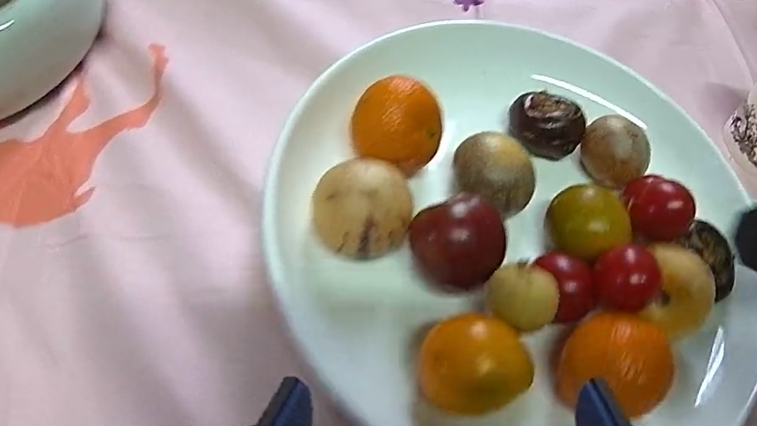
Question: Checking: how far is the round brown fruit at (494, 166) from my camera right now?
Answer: 0.226 m

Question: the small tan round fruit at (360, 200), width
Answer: 0.040 m

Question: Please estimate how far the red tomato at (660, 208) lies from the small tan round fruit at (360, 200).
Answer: 0.131 m

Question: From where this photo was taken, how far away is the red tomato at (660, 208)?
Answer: 0.214 m

